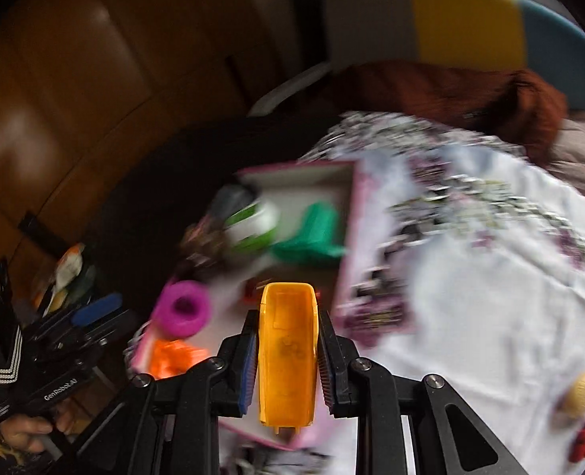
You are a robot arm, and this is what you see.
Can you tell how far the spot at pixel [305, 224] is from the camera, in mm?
Somewhere near 225mm.
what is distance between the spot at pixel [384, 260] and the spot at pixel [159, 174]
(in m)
Roughly 0.567m in a straight line.
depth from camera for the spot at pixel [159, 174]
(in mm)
Approximately 545mm.
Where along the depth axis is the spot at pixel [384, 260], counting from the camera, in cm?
22.2cm, roughly.
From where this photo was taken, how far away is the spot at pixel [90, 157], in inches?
It's roughly 24.9in from the lens.
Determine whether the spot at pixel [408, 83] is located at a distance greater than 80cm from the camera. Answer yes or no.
No
